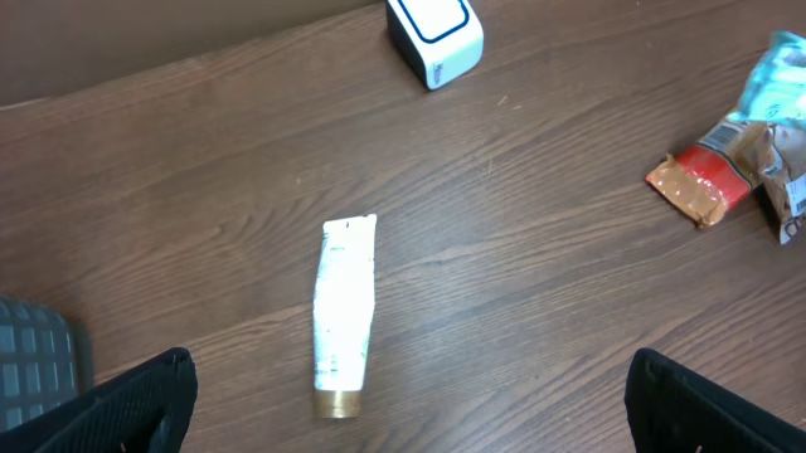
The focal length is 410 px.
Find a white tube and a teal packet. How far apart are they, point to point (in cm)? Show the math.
White tube: at (345, 277), depth ≈ 44.9 cm
Teal packet: at (773, 96), depth ≈ 36.6 cm
Gap in the image plane ≈ 43.4 cm
Depth gap = 44.9 - 36.6 = 8.3 cm
Straight-line distance = √(gap in the image plane² + depth gap²) = √(43.4² + 8.3²) = 44.2 cm
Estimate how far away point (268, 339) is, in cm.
46.3
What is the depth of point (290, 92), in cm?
55.4
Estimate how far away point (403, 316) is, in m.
0.47
